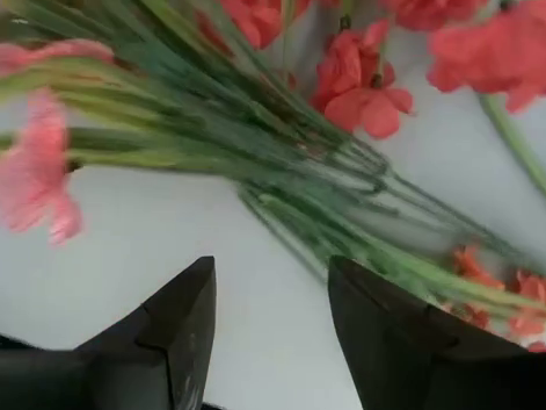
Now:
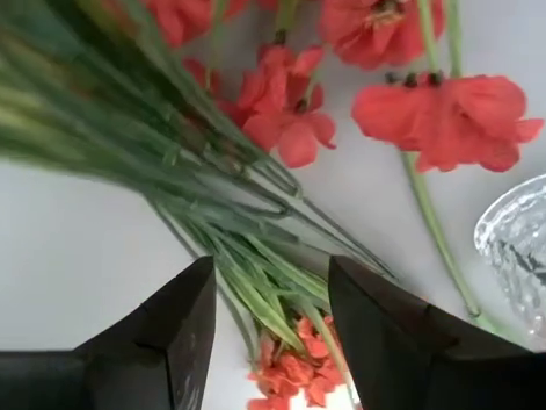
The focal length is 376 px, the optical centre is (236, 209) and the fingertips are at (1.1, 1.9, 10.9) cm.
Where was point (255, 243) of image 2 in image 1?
[353, 230]
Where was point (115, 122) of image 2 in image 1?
[217, 124]
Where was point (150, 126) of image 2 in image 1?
[244, 124]
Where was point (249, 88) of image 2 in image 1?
[325, 74]
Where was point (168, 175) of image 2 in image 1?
[262, 168]
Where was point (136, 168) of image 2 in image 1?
[231, 167]
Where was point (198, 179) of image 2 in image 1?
[289, 168]
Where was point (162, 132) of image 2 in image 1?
[255, 129]
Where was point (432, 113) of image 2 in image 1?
[511, 37]
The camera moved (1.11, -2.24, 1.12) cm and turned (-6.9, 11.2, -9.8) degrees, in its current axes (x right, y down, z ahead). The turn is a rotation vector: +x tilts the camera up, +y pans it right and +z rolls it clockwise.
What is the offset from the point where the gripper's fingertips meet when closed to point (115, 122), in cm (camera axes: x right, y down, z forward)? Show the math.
Match in image 1: (217, 124)
Lens distortion: small
With the camera's turn undone = (217, 124) rotated by (6.9, -11.2, 9.8) degrees = (160, 63)
Disparity in y = 63 - 122 = -59 px
Pixels from centre = 63 - 209 = -146 px
Depth = (focal length * move down - pixels from centre * move ahead) / disparity = (376 * (-2.24) - (-146) * 1.12) / (-59) = (-842.24 - (-163.52)) / (-59) = -678.72 / (-59) = 11.5 cm
Right of the camera = (x - centre x) * depth / focal length = (115 - 236) * 11.5 / 376 = -3.7 cm
Down from the camera = (y - centre y) * depth / focal length = (122 - 209) * 11.5 / 376 = -2.7 cm
Offset = (right, down, depth) - fingertips = (-3.7, -2.7, 11.5) - (1.1, 1.9, 10.9) = (-4.8, -4.6, 0.6) cm
Between the fingers? no
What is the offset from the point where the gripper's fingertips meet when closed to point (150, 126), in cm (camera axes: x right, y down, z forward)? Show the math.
Match in image 1: (244, 124)
Lens distortion: small
With the camera's turn undone = (244, 124) rotated by (6.9, -11.2, 9.8) degrees = (188, 70)
Disparity in y = 70 - 126 = -56 px
Pixels from centre = 70 - 209 = -139 px
Depth = (focal length * move down - pixels from centre * move ahead) / disparity = (376 * (-2.24) - (-139) * 1.12) / (-56) = (-842.24 - (-155.68)) / (-56) = -686.56 / (-56) = 12.3 cm
Right of the camera = (x - centre x) * depth / focal length = (150 - 236) * 12.3 / 376 = -2.8 cm
Down from the camera = (y - centre y) * depth / focal length = (126 - 209) * 12.3 / 376 = -2.7 cm
Offset = (right, down, depth) - fingertips = (-2.8, -2.7, 12.3) - (1.1, 1.9, 10.9) = (-3.9, -4.6, 1.4) cm
Between the fingers? no
